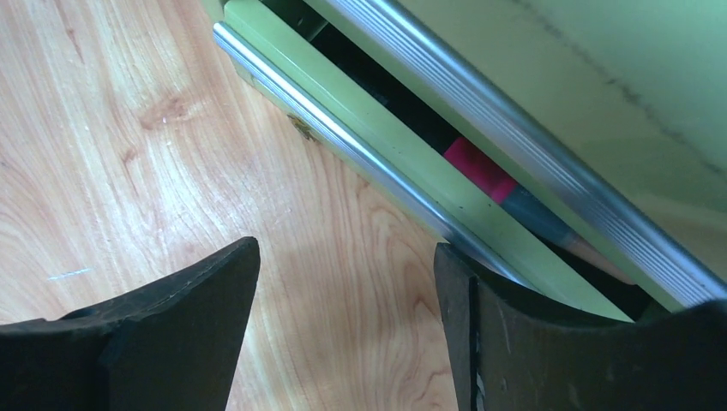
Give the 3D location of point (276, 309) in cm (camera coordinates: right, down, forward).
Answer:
(-4.4, 5.6, 19.5)

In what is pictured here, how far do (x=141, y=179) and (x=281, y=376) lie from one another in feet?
0.421

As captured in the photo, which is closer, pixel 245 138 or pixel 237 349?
pixel 237 349

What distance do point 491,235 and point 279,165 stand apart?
4.92 inches

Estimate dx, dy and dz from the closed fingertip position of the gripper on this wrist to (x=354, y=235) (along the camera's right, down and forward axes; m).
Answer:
(0.003, 0.000, 0.054)

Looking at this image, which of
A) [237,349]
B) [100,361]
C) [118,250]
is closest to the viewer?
[100,361]

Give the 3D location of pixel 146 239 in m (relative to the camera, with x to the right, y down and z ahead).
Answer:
(-0.112, 0.019, 0.192)

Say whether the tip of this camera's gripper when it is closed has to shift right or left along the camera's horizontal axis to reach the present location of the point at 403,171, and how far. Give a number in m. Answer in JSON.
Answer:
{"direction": "right", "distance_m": 0.020}

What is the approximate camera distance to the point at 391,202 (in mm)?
206

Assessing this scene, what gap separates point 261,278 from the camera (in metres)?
0.196

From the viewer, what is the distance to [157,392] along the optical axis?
78mm

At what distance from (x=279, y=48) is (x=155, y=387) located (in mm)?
96

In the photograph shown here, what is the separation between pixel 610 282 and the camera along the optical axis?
4.73 inches

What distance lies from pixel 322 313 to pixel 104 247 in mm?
119

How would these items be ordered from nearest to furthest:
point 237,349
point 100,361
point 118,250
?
point 100,361 → point 237,349 → point 118,250

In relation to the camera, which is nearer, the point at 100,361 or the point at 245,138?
the point at 100,361

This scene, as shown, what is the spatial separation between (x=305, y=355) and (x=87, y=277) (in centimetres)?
12.0

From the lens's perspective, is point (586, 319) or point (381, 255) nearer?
point (586, 319)

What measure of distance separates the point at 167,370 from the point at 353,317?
12.6 centimetres

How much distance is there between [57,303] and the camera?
185mm

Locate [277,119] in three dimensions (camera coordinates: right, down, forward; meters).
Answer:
(-0.046, -0.047, 0.205)

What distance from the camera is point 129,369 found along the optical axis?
69mm

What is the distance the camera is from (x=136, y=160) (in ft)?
0.642

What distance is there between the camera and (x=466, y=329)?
9.9 cm

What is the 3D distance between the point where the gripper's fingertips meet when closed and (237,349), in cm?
5.4

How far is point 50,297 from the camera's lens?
185 millimetres

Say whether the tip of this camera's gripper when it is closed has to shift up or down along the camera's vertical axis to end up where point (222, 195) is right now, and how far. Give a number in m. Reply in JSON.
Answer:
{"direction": "up", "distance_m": 0.022}
